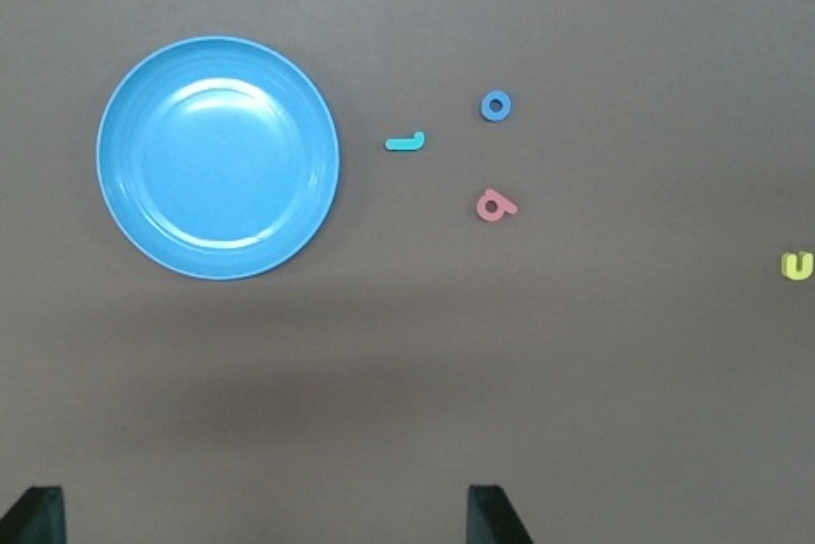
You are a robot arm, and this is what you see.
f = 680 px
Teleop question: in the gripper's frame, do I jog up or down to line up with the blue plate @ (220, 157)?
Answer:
up
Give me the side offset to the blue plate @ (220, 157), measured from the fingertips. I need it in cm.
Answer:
6.7 cm to the left
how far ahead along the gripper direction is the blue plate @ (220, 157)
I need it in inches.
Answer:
16.5 in
